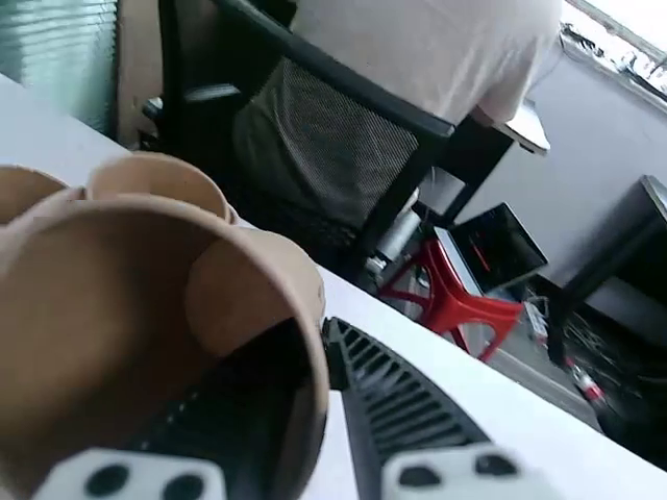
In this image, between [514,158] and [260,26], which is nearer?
[260,26]

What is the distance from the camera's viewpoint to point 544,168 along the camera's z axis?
70.13 inches

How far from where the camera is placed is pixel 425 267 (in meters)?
1.32

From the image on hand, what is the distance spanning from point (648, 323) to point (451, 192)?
1119 mm

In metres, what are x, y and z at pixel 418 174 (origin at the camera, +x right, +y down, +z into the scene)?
(0.124, -0.094, 0.646)

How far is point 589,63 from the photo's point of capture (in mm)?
1547

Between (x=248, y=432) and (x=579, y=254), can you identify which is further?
(x=579, y=254)

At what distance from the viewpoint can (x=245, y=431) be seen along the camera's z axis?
0.287 feet

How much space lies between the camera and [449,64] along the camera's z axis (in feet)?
2.32

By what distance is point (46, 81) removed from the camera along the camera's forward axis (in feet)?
3.47

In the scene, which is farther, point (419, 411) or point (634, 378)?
point (634, 378)

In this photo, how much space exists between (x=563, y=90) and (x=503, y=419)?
1437 millimetres

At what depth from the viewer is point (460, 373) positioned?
21.30 inches

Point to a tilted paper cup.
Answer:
[126,313]

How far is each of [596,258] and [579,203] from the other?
10.01 inches

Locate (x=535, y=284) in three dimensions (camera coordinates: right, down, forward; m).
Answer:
(0.916, 0.185, 2.097)

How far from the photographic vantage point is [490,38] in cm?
69.1

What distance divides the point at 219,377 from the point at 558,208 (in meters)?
1.99
